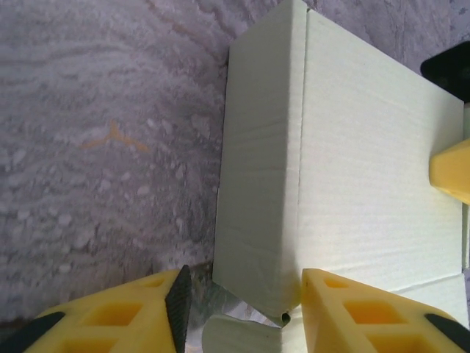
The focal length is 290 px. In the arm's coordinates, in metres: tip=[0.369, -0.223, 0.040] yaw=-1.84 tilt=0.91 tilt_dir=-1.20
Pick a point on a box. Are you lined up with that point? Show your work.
Box: at (352, 169)
Spot straight below the gripper: (242, 285)
Error right in the image ≈ 0.040 m
Error up in the image ≈ 0.038 m
Image right, in the arm's axes = (cos(yaw), sin(yaw)) = (cos(-1.84), sin(-1.84)) = (-0.266, -0.964)
Image up, in the arm's axes = (-sin(yaw), cos(yaw)) = (0.964, -0.266)
Move = error right * image right + error up * image up = 0.040 * (-0.266, -0.964) + 0.038 * (0.964, -0.266) = (0.026, -0.049) m
Target = tip + move = (0.369, -0.223) + (0.026, -0.049) = (0.395, -0.272) m
Distance to move = sqrt(0.026^2 + (-0.049)^2) = 0.055 m
Lined up (within 0.02 m)? 0.055 >= 0.02, so no
